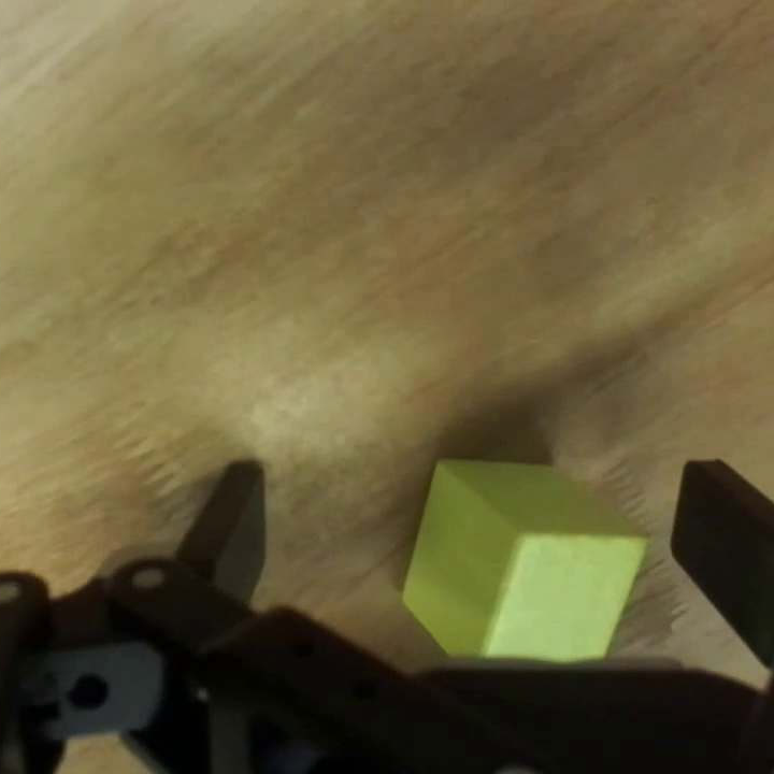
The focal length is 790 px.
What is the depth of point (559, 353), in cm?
16.0
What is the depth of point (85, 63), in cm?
12.0
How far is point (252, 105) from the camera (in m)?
0.128
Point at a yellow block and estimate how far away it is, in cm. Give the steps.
Pixel: (536, 579)
Edges: (416, 540), (629, 594)
Size in the image = √((629 − 416)² + (594 − 540)²) = 220 px
Physical size ≈ 4.2 cm
Depth = focal length × physical size / size in the image = 790 × 4.2 / 220 = 15.1 cm
